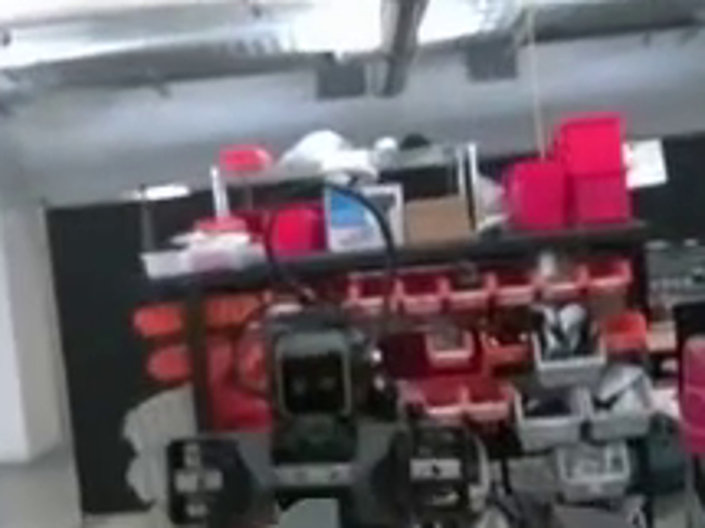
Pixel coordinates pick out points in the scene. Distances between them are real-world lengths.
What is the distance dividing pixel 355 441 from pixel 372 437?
0.040 ft

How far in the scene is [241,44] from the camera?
4974mm

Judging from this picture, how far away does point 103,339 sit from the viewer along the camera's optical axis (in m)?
4.527

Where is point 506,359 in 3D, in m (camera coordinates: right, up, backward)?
(0.344, -0.216, -2.384)

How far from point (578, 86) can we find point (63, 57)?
2.377 m

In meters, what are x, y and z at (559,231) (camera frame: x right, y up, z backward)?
(0.452, 0.068, -2.360)

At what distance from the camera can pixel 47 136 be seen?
5.119 m

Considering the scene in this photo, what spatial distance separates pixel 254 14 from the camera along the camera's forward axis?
4979 mm

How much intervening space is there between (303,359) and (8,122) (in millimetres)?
4805

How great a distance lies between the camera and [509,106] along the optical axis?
5.037 m

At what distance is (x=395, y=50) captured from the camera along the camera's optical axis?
5049 millimetres

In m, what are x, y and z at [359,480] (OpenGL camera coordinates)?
(0.003, -0.122, -0.592)

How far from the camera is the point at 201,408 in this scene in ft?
9.182

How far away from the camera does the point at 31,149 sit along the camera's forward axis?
5113 mm

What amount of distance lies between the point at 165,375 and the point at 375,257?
2.721 ft

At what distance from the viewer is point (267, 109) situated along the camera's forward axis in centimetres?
513.1
